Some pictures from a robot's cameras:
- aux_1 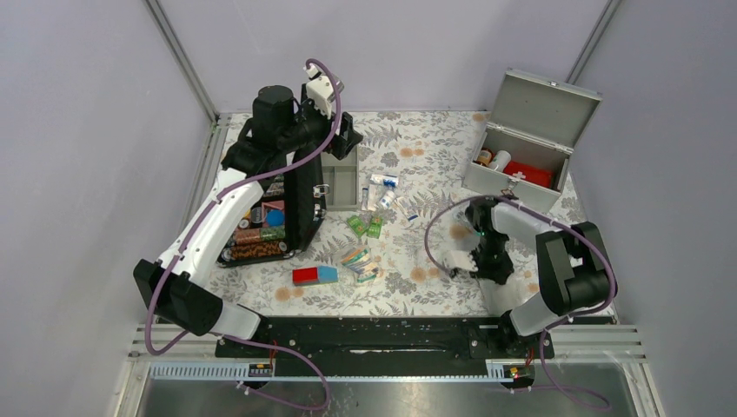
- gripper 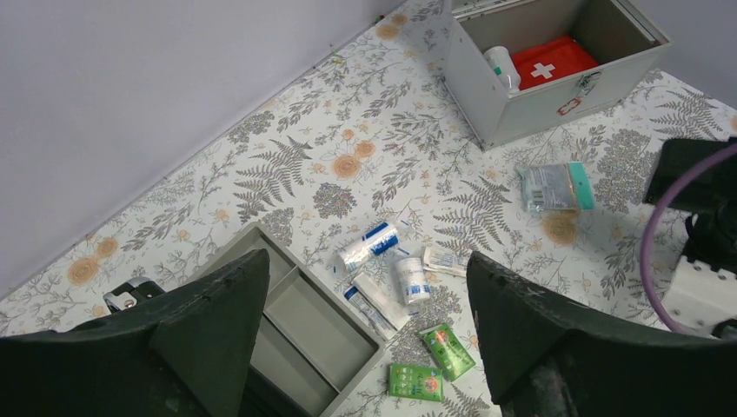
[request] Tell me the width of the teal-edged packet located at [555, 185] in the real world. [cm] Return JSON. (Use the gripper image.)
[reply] {"estimate_cm": 6.7}
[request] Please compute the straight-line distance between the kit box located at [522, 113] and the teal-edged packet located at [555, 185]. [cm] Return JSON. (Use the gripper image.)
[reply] {"estimate_cm": 11.3}
